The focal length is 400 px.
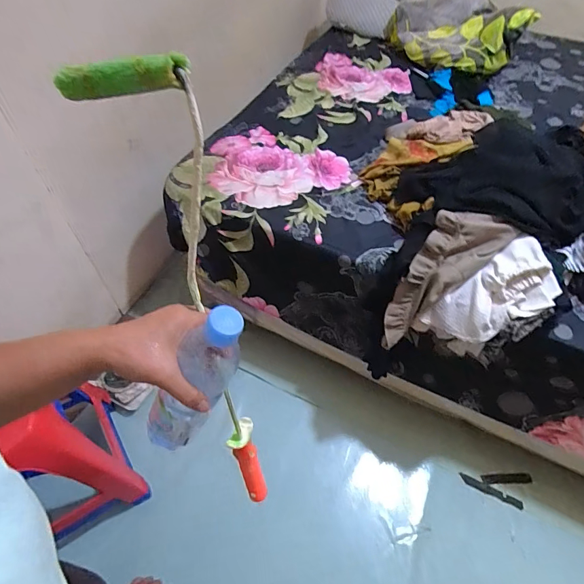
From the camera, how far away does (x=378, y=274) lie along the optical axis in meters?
0.931

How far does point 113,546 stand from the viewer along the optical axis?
1.043 m

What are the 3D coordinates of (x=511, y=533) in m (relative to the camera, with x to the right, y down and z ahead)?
(0.604, 0.666, 1.100)

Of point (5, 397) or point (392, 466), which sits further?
point (392, 466)

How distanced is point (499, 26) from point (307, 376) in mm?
1316

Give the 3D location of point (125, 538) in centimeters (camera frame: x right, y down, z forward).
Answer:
(-44.2, 65.7, 106.0)

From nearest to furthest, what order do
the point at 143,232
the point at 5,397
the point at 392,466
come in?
the point at 5,397 → the point at 392,466 → the point at 143,232

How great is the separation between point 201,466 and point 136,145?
962 millimetres

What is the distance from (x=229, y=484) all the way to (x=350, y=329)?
574mm

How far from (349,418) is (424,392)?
0.273 metres

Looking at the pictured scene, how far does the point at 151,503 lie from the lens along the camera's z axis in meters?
1.124

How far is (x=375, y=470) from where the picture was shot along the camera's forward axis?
120.1cm

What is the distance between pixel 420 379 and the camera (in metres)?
1.081

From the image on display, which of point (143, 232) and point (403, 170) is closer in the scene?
point (403, 170)

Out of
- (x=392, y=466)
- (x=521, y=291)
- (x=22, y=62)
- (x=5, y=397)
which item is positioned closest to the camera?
(x=5, y=397)

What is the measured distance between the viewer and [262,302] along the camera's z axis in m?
1.183

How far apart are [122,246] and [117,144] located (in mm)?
387

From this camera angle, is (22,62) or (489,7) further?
(489,7)

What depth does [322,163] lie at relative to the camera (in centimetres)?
111.4

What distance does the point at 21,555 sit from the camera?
0.252 meters

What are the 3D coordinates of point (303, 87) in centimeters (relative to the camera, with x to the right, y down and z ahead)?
(4.0, -68.3, 133.0)

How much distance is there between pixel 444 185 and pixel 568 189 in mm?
236

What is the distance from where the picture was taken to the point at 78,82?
299mm
